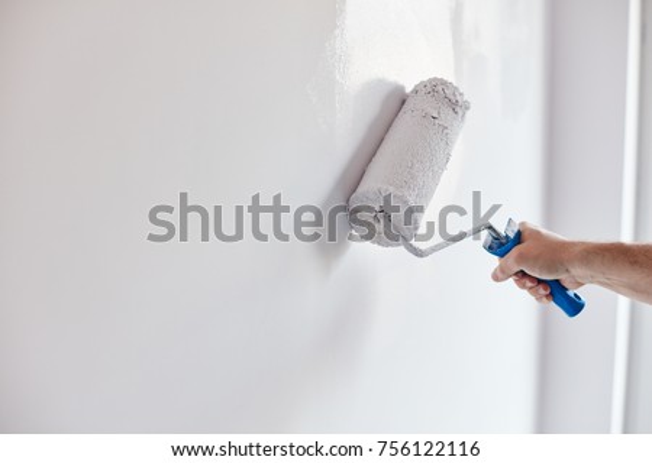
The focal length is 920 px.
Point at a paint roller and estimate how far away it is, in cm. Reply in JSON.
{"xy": [420, 177], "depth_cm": 98.9}
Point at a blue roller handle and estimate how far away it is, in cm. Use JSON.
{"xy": [555, 285], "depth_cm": 109.0}
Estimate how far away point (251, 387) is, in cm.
92.5
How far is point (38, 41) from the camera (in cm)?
77.2
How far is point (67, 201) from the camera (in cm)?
78.7
